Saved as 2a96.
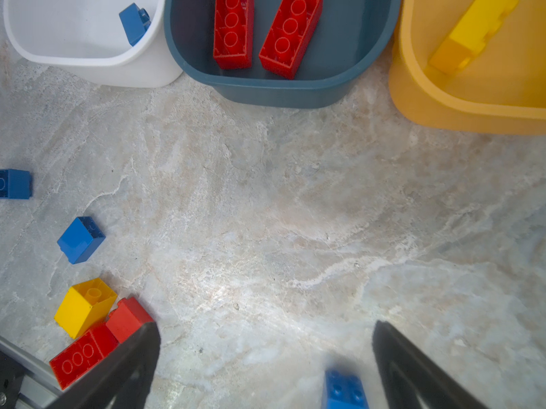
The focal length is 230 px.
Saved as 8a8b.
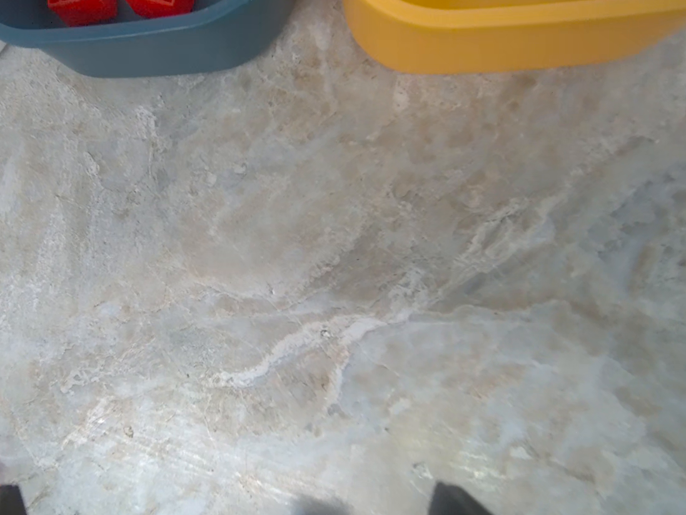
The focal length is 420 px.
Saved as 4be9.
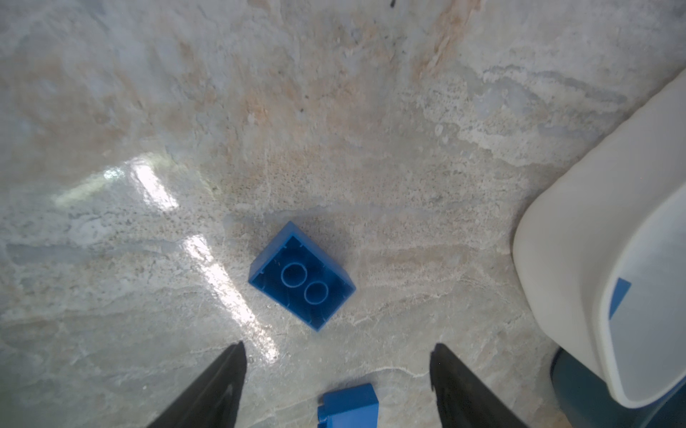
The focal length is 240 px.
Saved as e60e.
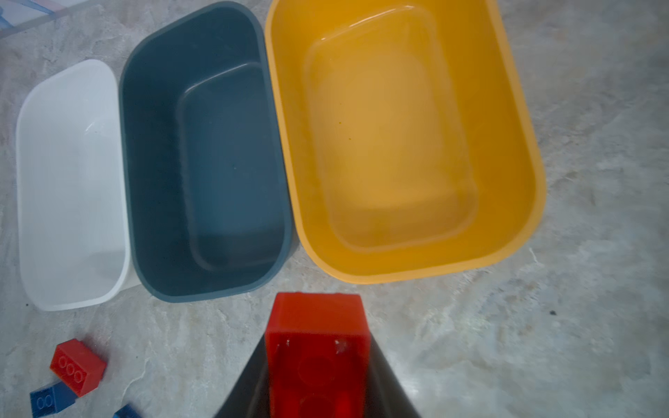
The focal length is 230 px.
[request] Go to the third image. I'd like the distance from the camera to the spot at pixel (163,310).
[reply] 131 mm
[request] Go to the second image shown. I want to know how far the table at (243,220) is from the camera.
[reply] 219 mm
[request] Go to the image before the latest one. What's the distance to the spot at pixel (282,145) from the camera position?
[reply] 125 mm
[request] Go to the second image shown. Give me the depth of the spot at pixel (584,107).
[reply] 226 mm
